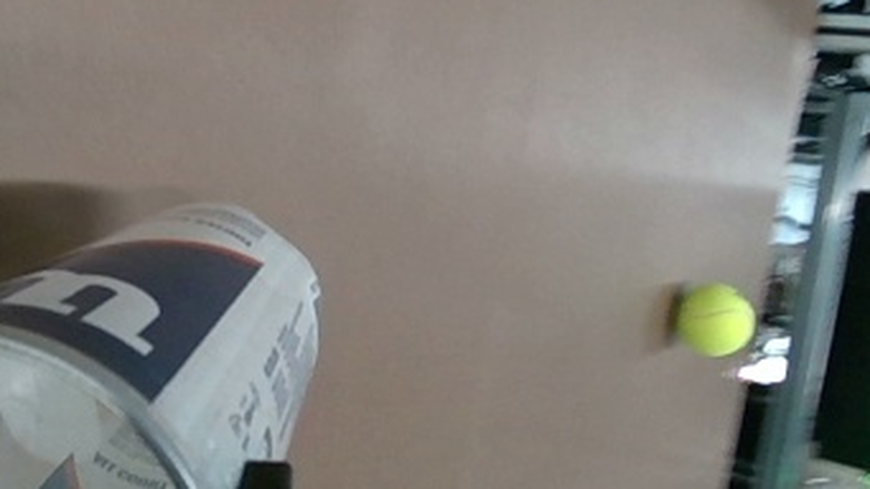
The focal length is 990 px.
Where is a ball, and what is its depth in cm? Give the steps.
Position in the image: (713, 314)
Edge pixels: (677, 319), (754, 319)
Size in the image = 754 - 677 = 77 px
Actual size ≈ 6.6 cm
Distance = focal length * actual size / size in the image = 990 * 6.6 / 77 = 84.9 cm
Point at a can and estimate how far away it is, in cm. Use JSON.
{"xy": [19, 434], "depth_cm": 21.2}
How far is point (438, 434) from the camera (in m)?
0.581
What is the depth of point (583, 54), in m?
0.660
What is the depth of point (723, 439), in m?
1.200
